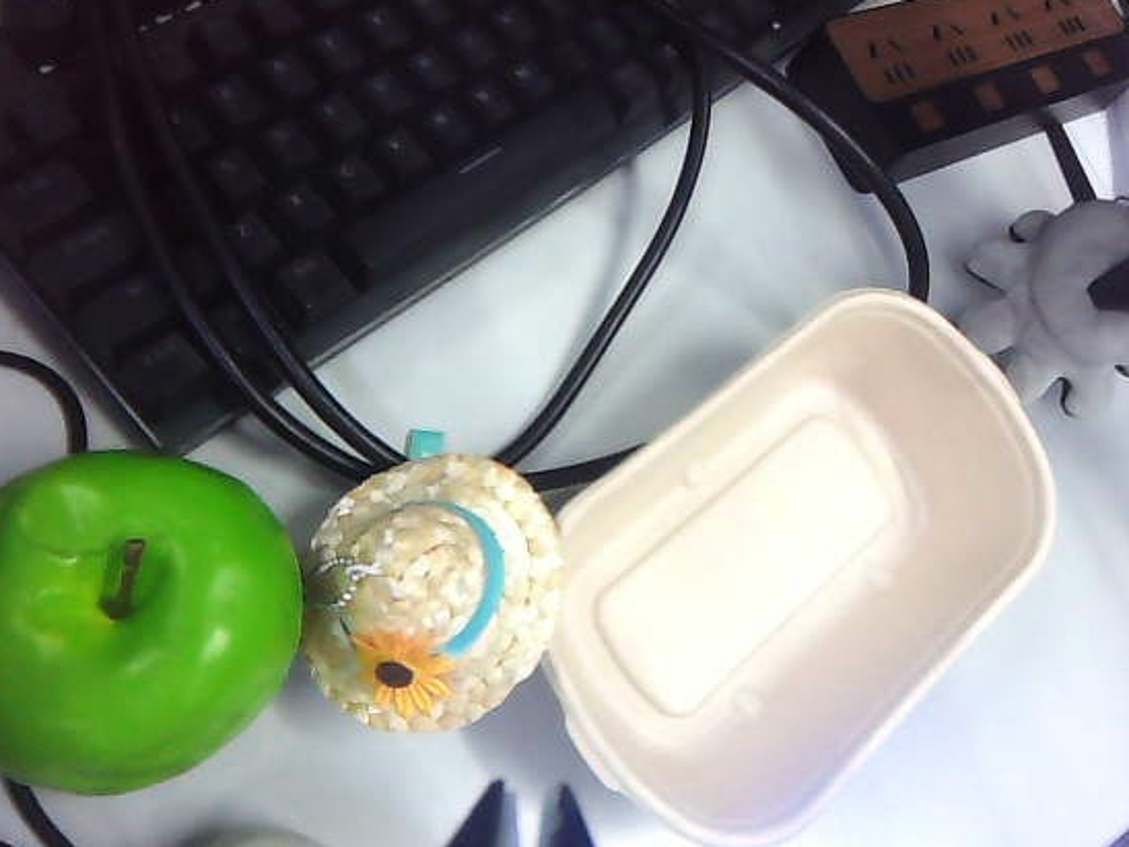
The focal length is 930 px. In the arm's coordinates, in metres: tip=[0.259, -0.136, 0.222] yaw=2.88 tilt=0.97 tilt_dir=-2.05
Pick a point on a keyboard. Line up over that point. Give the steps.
Keyboard: at (359, 112)
Going straight down, the gripper lands at: (368, 830)
Error right in the picture ≈ -0.034 m
Error up in the picture ≈ 0.208 m
Picture right, in the arm's axes = (cos(yaw), sin(yaw)) = (cos(2.88), sin(2.88)) = (-0.966, 0.259)
Picture up, in the arm's axes = (-sin(yaw), cos(yaw)) = (-0.259, -0.966)
Move = error right × picture right + error up × picture up = -0.034 × (-0.966, 0.259) + 0.208 × (-0.259, -0.966) = (-0.021, -0.210) m
New position = tip + move = (0.259, -0.136) + (-0.021, -0.210) = (0.238, -0.346) m
Distance to move = √((-0.021)² + (-0.210)²) = 0.211 m
Lined up before moving (within 0.02 m)? 0.211 ≥ 0.02, so no
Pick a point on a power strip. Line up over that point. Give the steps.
Power strip: at (975, 50)
Going straight down, the gripper lands at: (368, 830)
Error right in the picture ≈ 0.228 m
Error up in the picture ≈ 0.338 m
Picture right, in the arm's axes = (cos(yaw), sin(yaw)) = (cos(2.88), sin(2.88)) = (-0.966, 0.259)
Picture up, in the arm's axes = (-sin(yaw), cos(yaw)) = (-0.259, -0.966)
Move = error right × picture right + error up × picture up = 0.228 × (-0.966, 0.259) + 0.338 × (-0.259, -0.966) = (-0.308, -0.267) m
New position = tip + move = (0.259, -0.136) + (-0.308, -0.267) = (-0.049, -0.403) m
Distance to move = √((-0.308)² + (-0.267)²) = 0.408 m
Lined up before moving (within 0.02 m)? 0.408 ≥ 0.02, so no
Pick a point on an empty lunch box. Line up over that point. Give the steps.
Empty lunch box: at (975, 547)
Going straight down, the gripper lands at: (368, 830)
Error right in the picture ≈ 0.213 m
Error up in the picture ≈ 0.105 m
Picture right, in the arm's axes = (cos(yaw), sin(yaw)) = (cos(2.88), sin(2.88)) = (-0.966, 0.259)
Picture up, in the arm's axes = (-sin(yaw), cos(yaw)) = (-0.259, -0.966)
Move = error right × picture right + error up × picture up = 0.213 × (-0.966, 0.259) + 0.105 × (-0.259, -0.966) = (-0.233, -0.046) m
New position = tip + move = (0.259, -0.136) + (-0.233, -0.046) = (0.026, -0.182) m
Distance to move = √((-0.233)² + (-0.046)²) = 0.237 m
Lined up before moving (within 0.02 m)? 0.237 ≥ 0.02, so no
